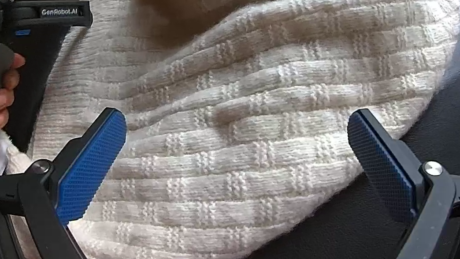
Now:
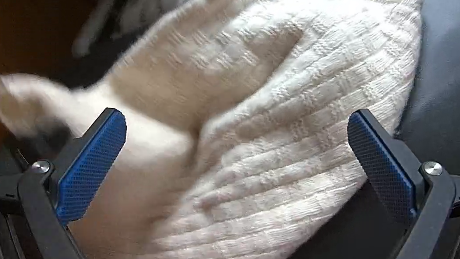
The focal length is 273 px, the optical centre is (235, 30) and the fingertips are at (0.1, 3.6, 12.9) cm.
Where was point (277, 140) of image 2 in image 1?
[335, 49]
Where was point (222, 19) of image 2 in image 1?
out of view
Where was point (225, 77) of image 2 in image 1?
out of view
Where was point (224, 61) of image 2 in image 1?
out of view
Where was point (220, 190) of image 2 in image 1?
[253, 98]
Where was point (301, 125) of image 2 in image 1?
[365, 41]
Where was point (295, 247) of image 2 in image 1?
[334, 193]
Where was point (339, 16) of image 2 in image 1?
out of view
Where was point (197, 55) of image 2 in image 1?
out of view
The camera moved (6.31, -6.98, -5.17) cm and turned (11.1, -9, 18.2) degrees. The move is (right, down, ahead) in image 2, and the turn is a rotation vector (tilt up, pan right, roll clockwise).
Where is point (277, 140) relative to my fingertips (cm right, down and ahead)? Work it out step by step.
In image 1: (335, 49)
Lens distortion: small
Without the rotation = (335, 49) rotated by (-11.1, 9, -18.2) degrees = (399, 63)
Shift in x = 399 − 277 = 122 px
Pixels from centre = 399 − 235 = 164 px
Depth = (focal length × move right − pixels from centre × move ahead) ÷ shift = (273 × 6.31 − 164 × (-5.17)) ÷ 122 = (1722.63 − (-847.88)) ÷ 122 = 2570.51 ÷ 122 = 21.1 cm
Right of the camera ≈ 3.5 cm
Down from the camera ≈ 9.1 cm
From the fingertips = (right, down, depth) − fingertips = (3.5, 9.1, 21.1) − (0.1, 3.6, 12.9) = (3.4, 5.5, 8.2) cm
Between the fingers? no
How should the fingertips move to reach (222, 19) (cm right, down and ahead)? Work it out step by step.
In image 1: out of view, so can't triangulate
Depth by eye ≈ 27.5 cm
Right of the camera = (x − centre x) × depth ÷ focal length = (222 − 235) × 27.5 ÷ 273 = -1.3 cm
Down from the camera = (y − centre y) × depth ÷ focal length = (19 − 30) × 27.5 ÷ 273 = -1.1 cm
From the fingertips = (right, down, depth) − fingertips = (-1.3, -1.1, 27.5) − (0.1, 3.6, 12.9) = (-1.4, -4.7, 14.6) cm
Between the fingers? no
